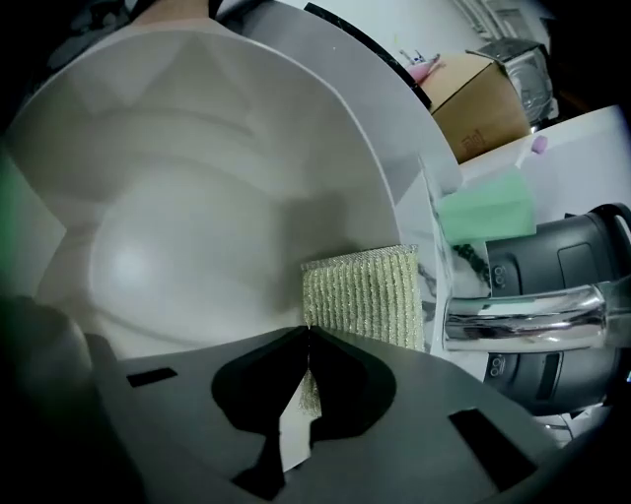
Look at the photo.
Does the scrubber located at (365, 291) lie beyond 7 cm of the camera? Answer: Yep
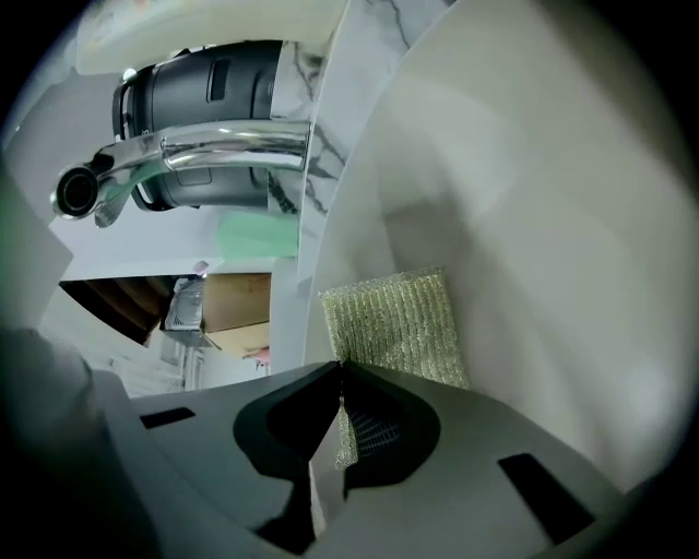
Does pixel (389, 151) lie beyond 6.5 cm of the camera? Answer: Yep
